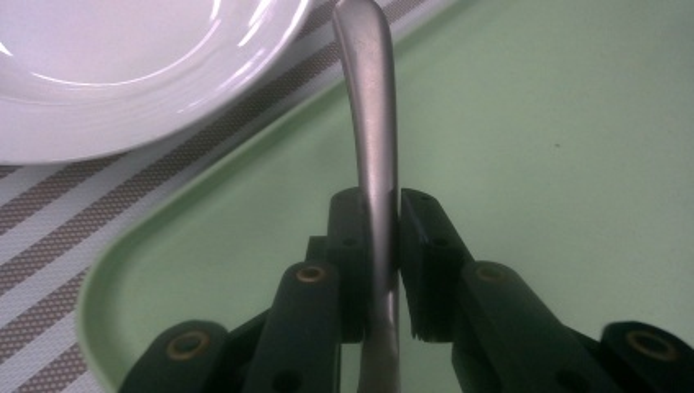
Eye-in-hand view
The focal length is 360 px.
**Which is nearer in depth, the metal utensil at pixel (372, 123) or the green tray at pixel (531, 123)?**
the metal utensil

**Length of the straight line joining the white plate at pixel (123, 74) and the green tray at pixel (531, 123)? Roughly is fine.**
about 20 cm

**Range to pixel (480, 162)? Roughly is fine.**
about 17 cm

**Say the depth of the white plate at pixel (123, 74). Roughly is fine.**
about 17 cm

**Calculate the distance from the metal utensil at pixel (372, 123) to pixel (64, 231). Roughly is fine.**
about 14 cm

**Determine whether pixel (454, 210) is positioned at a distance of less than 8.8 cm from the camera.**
no

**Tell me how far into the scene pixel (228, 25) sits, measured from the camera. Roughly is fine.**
about 17 cm

